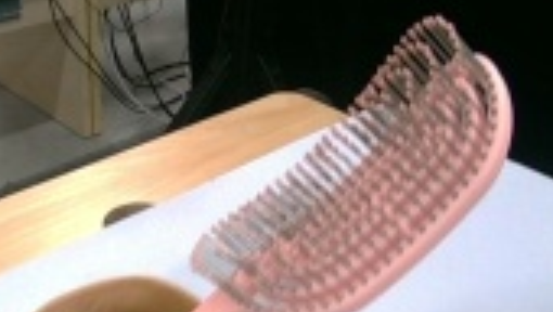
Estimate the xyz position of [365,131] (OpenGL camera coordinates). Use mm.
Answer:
(32, 9, -267)

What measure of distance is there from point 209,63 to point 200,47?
0.147 ft

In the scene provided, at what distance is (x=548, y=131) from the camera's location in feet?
4.372

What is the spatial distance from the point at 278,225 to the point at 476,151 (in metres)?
0.075

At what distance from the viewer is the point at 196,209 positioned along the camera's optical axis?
0.466 m

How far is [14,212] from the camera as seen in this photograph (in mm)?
468

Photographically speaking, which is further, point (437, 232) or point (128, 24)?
point (128, 24)

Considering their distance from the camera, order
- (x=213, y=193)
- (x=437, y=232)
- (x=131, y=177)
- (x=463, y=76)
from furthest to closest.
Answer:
(x=131, y=177) > (x=213, y=193) > (x=463, y=76) > (x=437, y=232)

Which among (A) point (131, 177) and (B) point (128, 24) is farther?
(B) point (128, 24)

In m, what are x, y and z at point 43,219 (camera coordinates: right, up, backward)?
(-0.159, -0.043, -0.467)

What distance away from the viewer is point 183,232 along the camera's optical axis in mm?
442

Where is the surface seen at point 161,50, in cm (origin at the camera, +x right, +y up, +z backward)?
(-30.1, 27.1, -182.4)

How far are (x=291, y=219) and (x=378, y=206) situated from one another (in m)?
0.036

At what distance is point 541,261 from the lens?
45.3 cm

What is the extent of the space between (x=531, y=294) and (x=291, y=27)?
1.220m

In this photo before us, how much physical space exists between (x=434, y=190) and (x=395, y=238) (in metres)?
0.020

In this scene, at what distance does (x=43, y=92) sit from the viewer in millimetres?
1806

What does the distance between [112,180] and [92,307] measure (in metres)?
0.255

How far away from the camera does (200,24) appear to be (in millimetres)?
1492

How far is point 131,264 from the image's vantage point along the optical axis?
40.8 cm

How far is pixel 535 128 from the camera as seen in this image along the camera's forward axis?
1347mm

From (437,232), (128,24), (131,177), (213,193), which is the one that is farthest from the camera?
(128,24)

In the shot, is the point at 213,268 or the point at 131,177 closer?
the point at 213,268
